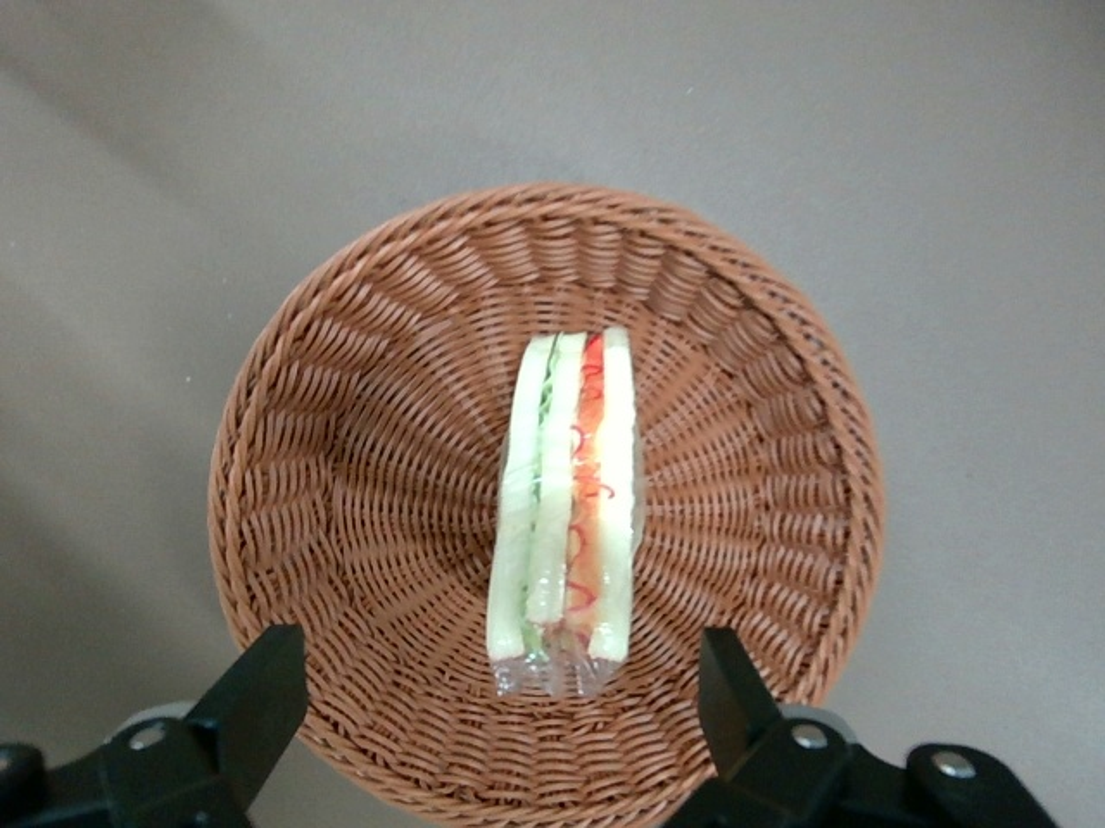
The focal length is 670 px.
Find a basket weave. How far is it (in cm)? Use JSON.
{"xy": [354, 466], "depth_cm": 32.7}
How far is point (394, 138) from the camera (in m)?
0.324
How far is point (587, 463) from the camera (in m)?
0.256
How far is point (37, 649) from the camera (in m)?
0.349
